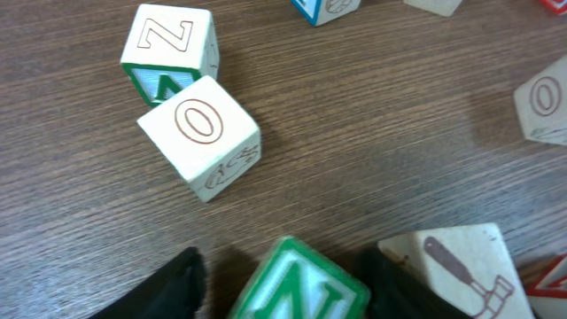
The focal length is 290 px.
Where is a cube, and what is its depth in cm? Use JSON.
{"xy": [201, 129], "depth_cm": 9.6}
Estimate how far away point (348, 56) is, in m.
0.153
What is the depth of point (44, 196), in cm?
11.5
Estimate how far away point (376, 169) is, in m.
0.129
